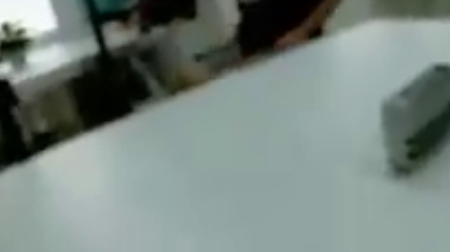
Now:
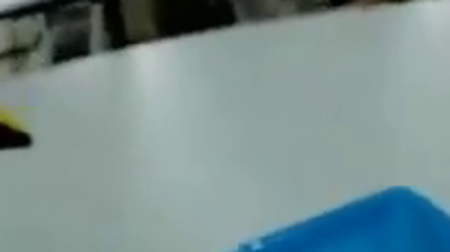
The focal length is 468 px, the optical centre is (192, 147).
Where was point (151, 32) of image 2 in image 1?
[71, 120]
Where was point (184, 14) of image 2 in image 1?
[100, 97]
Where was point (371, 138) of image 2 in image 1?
[257, 230]
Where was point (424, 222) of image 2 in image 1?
out of view
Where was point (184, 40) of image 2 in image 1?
[85, 139]
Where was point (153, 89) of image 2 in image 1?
[41, 211]
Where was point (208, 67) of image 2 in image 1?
[96, 173]
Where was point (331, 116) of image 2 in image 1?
[216, 210]
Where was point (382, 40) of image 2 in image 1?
[276, 100]
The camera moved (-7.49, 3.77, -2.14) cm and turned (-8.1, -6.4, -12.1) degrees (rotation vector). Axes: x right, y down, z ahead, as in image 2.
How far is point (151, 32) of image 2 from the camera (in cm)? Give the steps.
Match in image 1: (71, 120)
Lens distortion: small
Without the rotation = (71, 120) rotated by (8.1, 6.4, 12.1) degrees = (138, 35)
Disparity in x = 138 - 151 = -13 px
Pixels from centre = 138 - 192 = -54 px
Depth = (focal length * move right - pixels from centre * move ahead) / disparity = (468 * (-7.49) - (-54) * (-2.14)) / (-13) = (-3505.32 - 115.56) / (-13) = -3620.88 / (-13) = 278.5 cm
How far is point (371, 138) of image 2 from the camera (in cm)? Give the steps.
Match in image 1: (257, 230)
Lens distortion: too large to triangulate
Estimated depth ~ 39.7 cm
